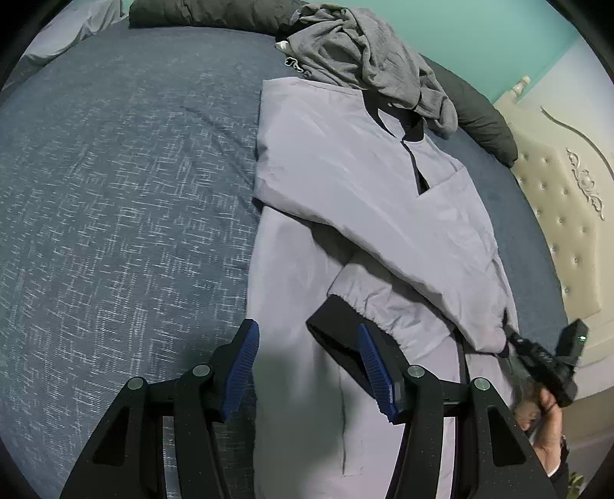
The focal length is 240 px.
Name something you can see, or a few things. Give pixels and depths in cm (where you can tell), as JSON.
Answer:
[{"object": "crumpled grey garment", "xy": [363, 49]}, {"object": "dark quilt", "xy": [215, 11]}, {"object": "cream tufted headboard", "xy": [568, 214]}, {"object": "gathered cuff", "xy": [337, 330], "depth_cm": 17.3}, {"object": "teal wall", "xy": [479, 34]}, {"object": "blue flecked bed cover", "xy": [114, 172], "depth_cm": 15.6}]

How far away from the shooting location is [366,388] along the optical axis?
0.561ft

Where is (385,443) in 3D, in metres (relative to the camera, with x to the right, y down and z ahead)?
(0.066, 0.158, 0.149)

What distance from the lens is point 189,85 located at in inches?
9.71

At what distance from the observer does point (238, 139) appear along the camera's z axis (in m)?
0.233

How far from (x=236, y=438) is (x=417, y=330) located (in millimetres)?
179

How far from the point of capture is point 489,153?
794mm

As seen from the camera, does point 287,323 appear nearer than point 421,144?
Yes

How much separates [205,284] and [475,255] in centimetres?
37.6

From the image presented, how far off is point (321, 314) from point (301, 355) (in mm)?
36

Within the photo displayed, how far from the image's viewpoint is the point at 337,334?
6.76 inches

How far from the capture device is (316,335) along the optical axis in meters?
0.177

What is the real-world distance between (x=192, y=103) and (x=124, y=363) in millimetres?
303

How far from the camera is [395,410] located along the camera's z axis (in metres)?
0.062

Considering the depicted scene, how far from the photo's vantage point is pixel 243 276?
0.181m

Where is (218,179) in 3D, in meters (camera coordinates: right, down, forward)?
(-0.085, -0.076, 0.203)

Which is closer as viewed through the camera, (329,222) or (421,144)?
(329,222)

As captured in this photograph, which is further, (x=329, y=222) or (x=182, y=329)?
(x=329, y=222)
